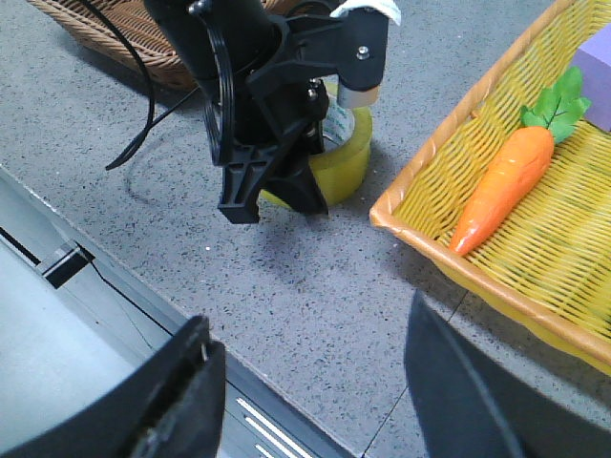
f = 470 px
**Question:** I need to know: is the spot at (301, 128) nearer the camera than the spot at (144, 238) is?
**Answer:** yes

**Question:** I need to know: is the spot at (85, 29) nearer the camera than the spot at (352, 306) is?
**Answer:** no

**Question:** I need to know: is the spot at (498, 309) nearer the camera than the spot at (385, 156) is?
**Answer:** yes

